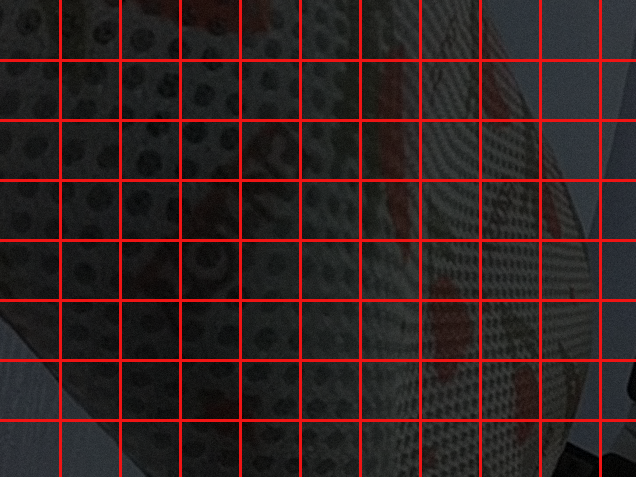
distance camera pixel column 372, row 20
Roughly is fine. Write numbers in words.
seven centimetres
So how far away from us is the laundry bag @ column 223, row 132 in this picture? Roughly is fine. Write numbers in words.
six centimetres
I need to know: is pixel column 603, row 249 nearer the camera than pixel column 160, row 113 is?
no
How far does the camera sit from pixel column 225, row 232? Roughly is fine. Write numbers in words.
six centimetres
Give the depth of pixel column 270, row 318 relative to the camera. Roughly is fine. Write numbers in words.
six centimetres
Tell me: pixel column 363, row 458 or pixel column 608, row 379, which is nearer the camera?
pixel column 363, row 458
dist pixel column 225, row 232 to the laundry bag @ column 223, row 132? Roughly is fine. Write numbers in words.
one centimetre
